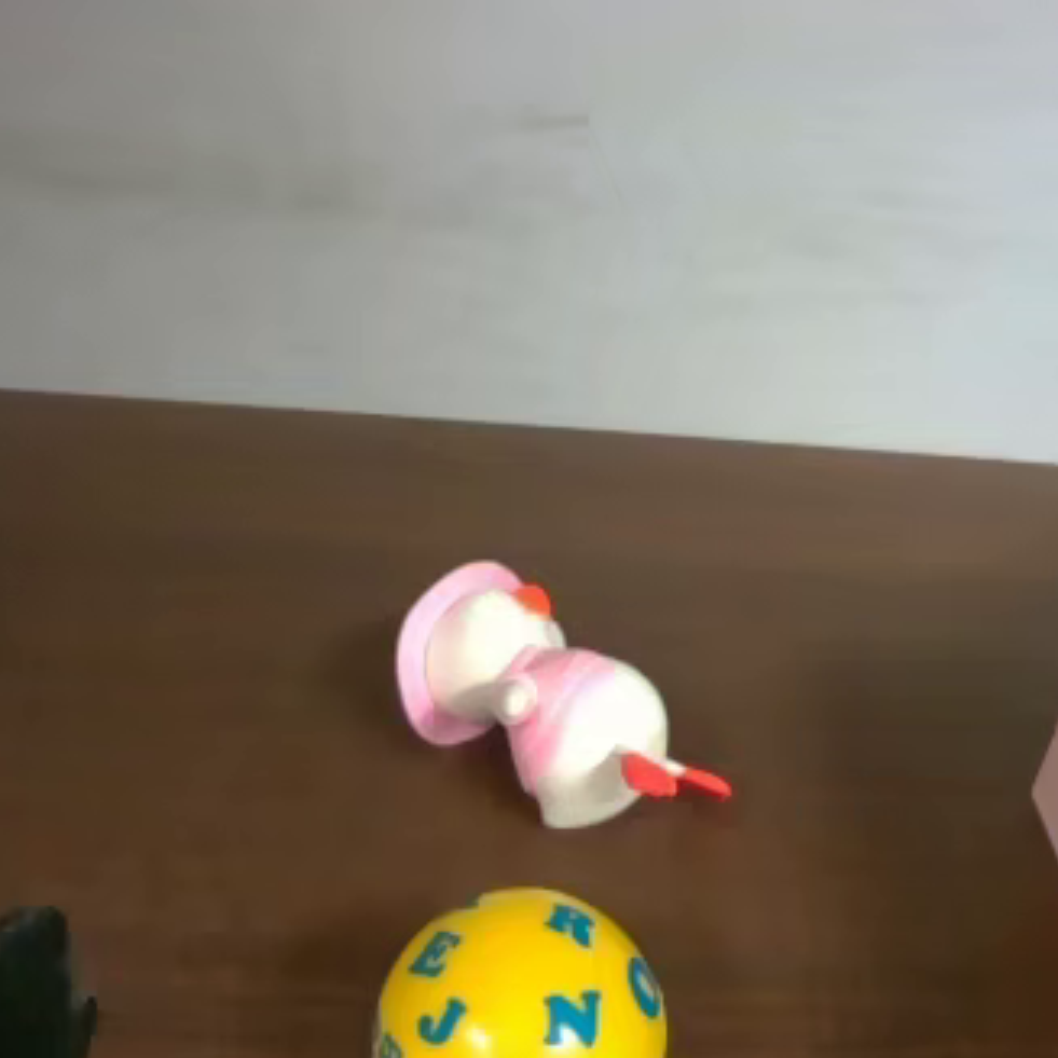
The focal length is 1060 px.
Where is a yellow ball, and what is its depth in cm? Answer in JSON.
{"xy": [519, 1024], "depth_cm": 22.2}
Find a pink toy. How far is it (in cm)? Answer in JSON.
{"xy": [493, 668], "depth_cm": 35.0}
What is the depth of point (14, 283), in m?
0.580
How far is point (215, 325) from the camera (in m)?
0.591
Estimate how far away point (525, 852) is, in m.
0.333
